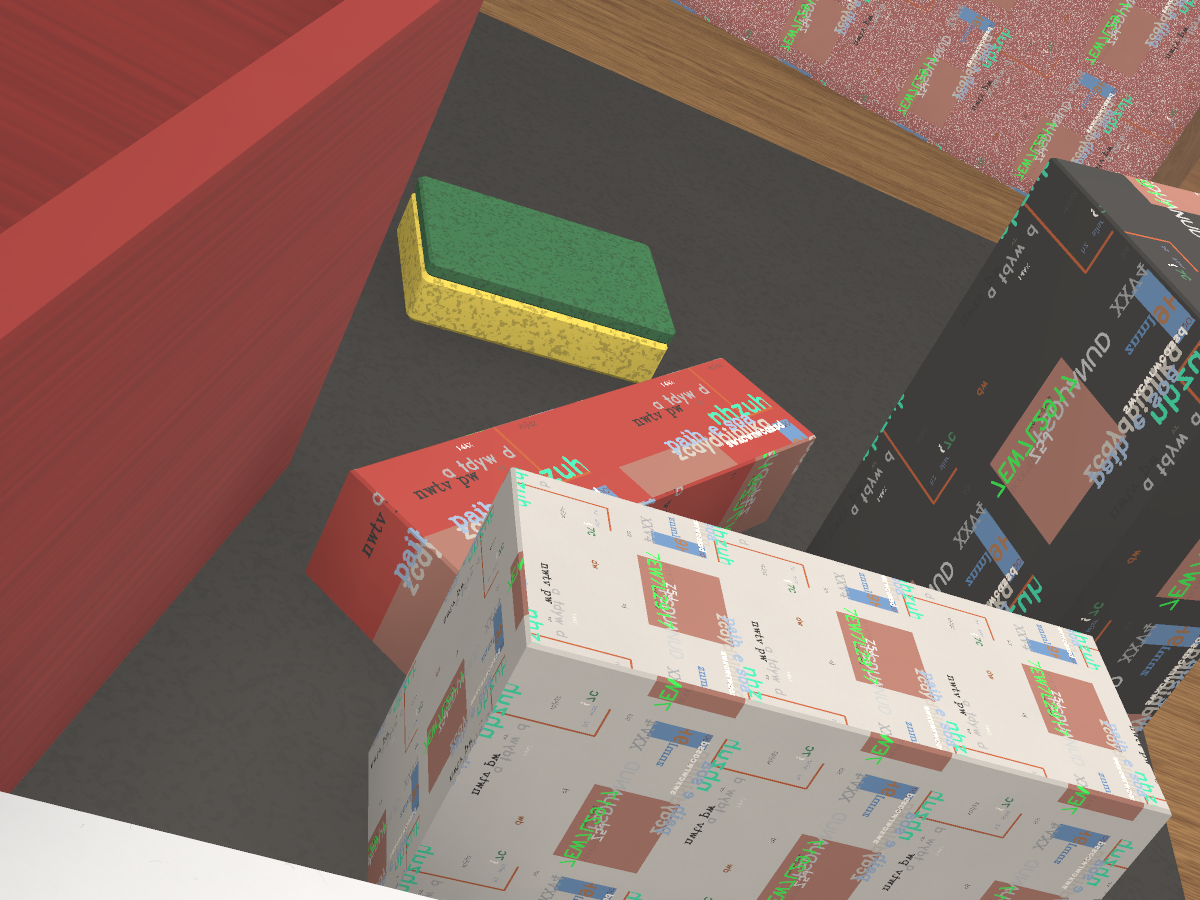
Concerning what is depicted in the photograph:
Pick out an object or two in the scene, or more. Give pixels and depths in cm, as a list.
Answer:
- sponge [532,282]: 65.7 cm

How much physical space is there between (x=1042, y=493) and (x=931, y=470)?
46 mm

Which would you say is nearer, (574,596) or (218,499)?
(574,596)

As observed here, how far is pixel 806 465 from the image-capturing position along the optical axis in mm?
689

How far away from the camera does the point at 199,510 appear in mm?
466

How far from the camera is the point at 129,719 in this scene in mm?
456

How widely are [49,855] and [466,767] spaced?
9.0cm

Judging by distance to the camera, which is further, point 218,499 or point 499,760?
point 218,499

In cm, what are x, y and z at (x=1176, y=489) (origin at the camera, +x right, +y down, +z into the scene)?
(14.6, 1.0, 48.1)

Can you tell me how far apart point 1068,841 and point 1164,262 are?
155 millimetres

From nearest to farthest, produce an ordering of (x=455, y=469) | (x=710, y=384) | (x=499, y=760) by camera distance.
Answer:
(x=499, y=760), (x=455, y=469), (x=710, y=384)

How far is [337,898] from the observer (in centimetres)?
36.9

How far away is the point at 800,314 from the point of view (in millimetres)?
787

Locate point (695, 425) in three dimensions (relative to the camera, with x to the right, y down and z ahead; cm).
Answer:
(3.0, -0.8, 59.8)

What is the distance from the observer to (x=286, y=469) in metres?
0.559

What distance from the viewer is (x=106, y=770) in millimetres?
440

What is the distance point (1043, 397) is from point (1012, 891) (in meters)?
0.141

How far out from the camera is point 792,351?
75.7 cm
